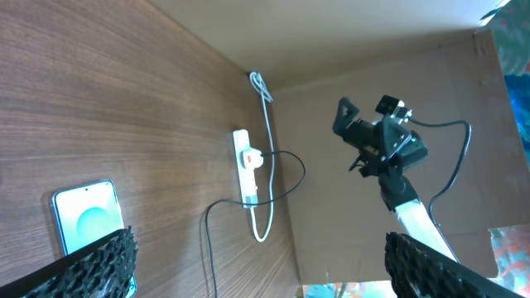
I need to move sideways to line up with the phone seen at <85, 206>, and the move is 19.7 cm to the left.
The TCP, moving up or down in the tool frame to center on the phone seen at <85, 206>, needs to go 11.2 cm down.
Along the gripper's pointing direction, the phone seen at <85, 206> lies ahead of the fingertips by 16.4 cm.
